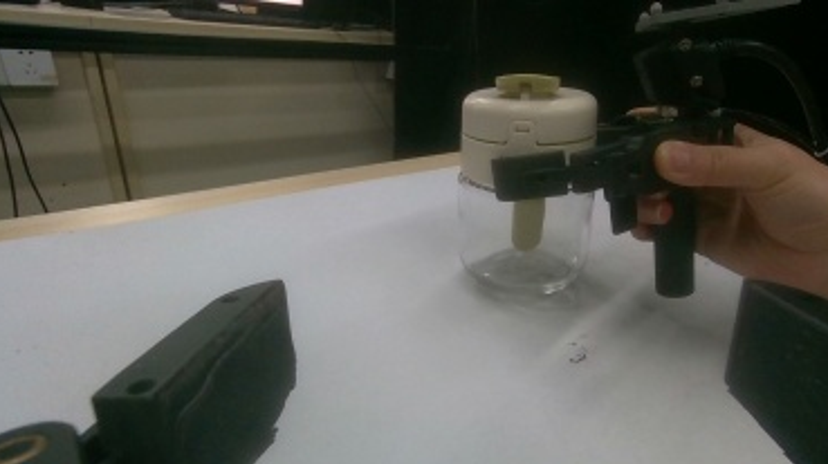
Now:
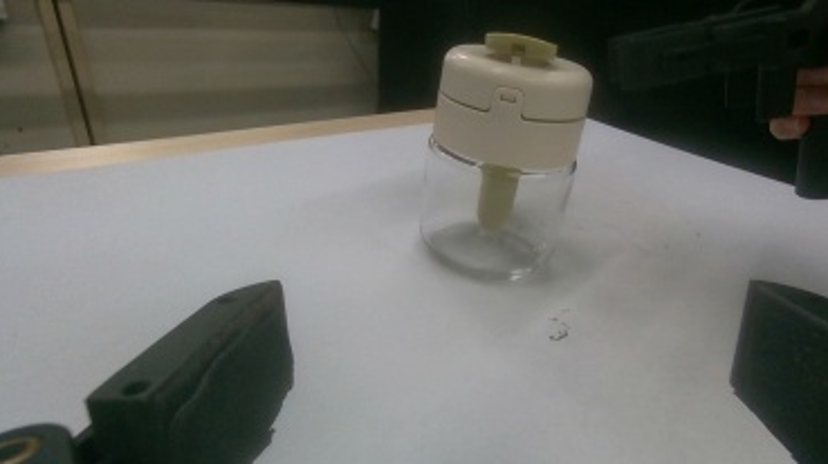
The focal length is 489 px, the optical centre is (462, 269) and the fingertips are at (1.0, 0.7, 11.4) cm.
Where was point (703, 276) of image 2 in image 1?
[713, 299]
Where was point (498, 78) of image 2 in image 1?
[511, 113]
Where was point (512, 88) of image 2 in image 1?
[525, 120]
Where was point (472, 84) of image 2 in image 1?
[489, 122]
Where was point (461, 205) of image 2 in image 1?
[495, 232]
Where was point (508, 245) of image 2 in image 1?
[542, 263]
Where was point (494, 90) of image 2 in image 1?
[509, 124]
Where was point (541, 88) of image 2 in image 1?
[551, 116]
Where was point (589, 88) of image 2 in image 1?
[594, 109]
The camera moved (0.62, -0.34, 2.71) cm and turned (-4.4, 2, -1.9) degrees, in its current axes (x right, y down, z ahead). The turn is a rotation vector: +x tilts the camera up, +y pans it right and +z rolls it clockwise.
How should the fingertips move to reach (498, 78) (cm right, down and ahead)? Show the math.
Same point in image 1: (511, 113)
Lens distortion: small
Corrected for the turn = (511, 113) rotated by (4.4, -2, 1.9) degrees = (501, 73)
Parallax in y = 73 - 78 = -5 px, too small to triangulate
Depth: about 22.5 cm
Right of the camera = (x - centre x) * depth / focal length = (498 - 462) * 22.5 / 489 = 1.7 cm
Down from the camera = (y - centre y) * depth / focal length = (78 - 269) * 22.5 / 489 = -8.8 cm
Offset = (right, down, depth) - fingertips = (1.7, -8.8, 22.5) - (1.0, 0.7, 11.4) = (0.7, -9.5, 11.1) cm
Between the fingers? no
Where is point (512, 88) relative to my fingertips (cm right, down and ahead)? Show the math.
Same point in image 1: (525, 120)
Lens distortion: small
Corrected for the turn = (525, 120) rotated by (4.4, -2, 1.9) degrees = (515, 81)
Parallax in y = 81 - 88 = -7 px, too small to triangulate
Depth: about 22.4 cm
Right of the camera = (x - centre x) * depth / focal length = (512 - 462) * 22.4 / 489 = 2.3 cm
Down from the camera = (y - centre y) * depth / focal length = (88 - 269) * 22.4 / 489 = -8.3 cm
Offset = (right, down, depth) - fingertips = (2.3, -8.3, 22.4) - (1.0, 0.7, 11.4) = (1.3, -9.0, 11.0) cm
Between the fingers? no
